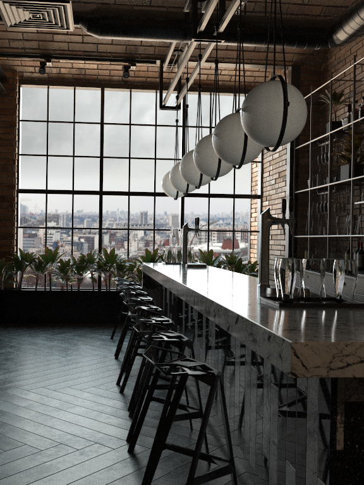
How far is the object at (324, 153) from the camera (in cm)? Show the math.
Opposite edges: (324, 142), (325, 163)
Physical size ≈ 24.3 cm
Size in pixels = √((325 − 324)² + (163 − 142)²) = 21 px
Focal length ≈ 560 px
Distance = focal length × physical size ÷ size in pixels = 560 × 24.3 ÷ 21 = 648.0 cm
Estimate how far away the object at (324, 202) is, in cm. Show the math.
Opposite edges: (324, 192), (325, 212)
Physical size ≈ 23.5 cm
Size in pixels = √((325 − 324)² + (212 − 192)²) = 20 px
Distance = focal length × physical size ÷ size in pixels = 560 × 23.5 ÷ 20 = 658.0 cm
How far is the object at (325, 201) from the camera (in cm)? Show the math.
Opposite edges: (325, 191), (325, 212)
Physical size ≈ 23.5 cm
Size in pixels = 212 − 191 = 21 px
Distance = focal length × physical size ÷ size in pixels = 560 × 23.5 ÷ 21 = 626.7 cm
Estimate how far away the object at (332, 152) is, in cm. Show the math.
Opposite edges: (331, 140), (330, 162)
Physical size ≈ 25.2 cm
Size in pixels = √((331 − 330)² + (162 − 140)²) = 22 px
Distance = focal length × physical size ÷ size in pixels = 560 × 25.2 ÷ 22 = 641.5 cm
